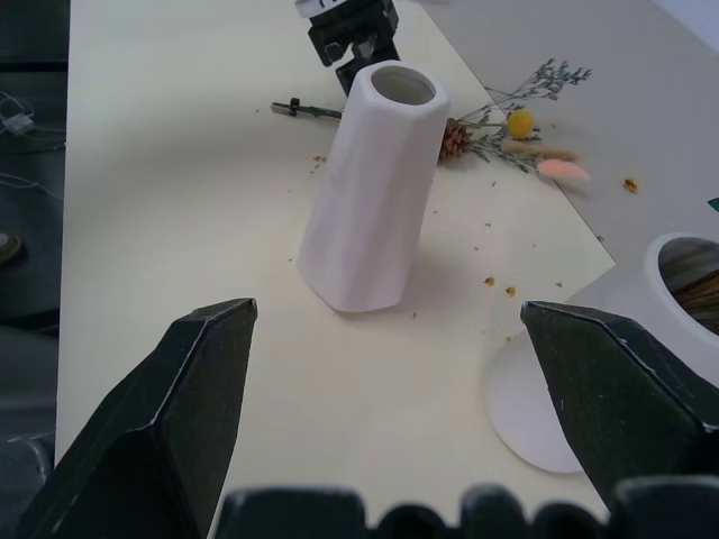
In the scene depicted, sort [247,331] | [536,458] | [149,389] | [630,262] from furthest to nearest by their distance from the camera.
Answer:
[536,458]
[630,262]
[247,331]
[149,389]

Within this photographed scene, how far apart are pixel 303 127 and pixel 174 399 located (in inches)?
13.85

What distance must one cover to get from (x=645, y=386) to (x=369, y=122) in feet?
0.518

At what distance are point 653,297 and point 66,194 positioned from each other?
34.4cm

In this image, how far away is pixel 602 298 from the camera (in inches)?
7.56

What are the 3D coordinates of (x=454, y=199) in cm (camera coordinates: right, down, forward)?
(8.3, -5.7, 36.8)

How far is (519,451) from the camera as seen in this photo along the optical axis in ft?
0.836

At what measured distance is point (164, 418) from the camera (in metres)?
0.059

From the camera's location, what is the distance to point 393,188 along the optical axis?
0.700 feet

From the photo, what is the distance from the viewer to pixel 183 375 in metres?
0.065

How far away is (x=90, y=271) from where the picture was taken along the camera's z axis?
0.898 feet

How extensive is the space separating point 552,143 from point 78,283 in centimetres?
42.3

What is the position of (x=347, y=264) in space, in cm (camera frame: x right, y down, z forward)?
(-0.4, -0.2, 25.3)

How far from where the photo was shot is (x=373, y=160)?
0.673 ft

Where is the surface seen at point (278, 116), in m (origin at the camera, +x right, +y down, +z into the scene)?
(-0.066, -0.133, 0.385)

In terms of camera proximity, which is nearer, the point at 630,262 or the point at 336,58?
the point at 630,262

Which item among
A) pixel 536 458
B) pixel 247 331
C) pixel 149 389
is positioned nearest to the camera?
pixel 149 389

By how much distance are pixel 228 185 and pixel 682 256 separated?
0.280 meters

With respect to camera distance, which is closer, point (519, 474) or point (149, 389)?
point (149, 389)

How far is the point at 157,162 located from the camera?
0.333 meters

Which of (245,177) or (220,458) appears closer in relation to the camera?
(220,458)

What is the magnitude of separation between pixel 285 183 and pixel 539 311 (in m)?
0.272

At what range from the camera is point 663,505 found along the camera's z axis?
0.050 m
